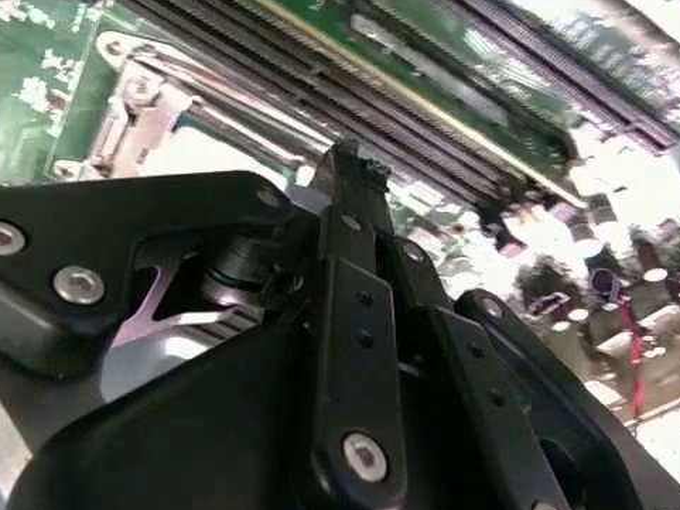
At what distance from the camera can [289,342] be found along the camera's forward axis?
8.5 centimetres

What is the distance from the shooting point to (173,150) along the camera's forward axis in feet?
0.57

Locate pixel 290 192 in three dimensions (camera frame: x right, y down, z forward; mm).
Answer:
(-12, -14, 129)

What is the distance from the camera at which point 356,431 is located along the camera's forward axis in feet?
0.22

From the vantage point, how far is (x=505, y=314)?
4.81 inches

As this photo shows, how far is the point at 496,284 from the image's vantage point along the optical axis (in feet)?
0.70

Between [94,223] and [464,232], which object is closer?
[94,223]

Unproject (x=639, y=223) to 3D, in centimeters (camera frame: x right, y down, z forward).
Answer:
(9.8, -1.0, 18.9)

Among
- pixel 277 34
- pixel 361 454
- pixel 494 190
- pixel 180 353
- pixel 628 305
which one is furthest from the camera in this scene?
pixel 180 353

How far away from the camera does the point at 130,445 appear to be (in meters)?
0.06

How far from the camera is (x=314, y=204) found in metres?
0.13

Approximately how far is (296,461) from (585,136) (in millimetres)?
140

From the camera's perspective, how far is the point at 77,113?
17.6 centimetres

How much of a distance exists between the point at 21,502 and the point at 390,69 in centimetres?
10.8

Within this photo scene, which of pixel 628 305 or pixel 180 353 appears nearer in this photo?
pixel 628 305

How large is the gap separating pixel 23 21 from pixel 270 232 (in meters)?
0.11

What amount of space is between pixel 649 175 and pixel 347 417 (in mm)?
150

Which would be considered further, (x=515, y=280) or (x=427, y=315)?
(x=515, y=280)

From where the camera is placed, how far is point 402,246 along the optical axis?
0.13m

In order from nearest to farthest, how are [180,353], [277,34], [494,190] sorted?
[277,34]
[494,190]
[180,353]

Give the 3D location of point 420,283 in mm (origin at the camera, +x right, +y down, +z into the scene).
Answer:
(16, 6, 115)

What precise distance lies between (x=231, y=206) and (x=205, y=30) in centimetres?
7.4
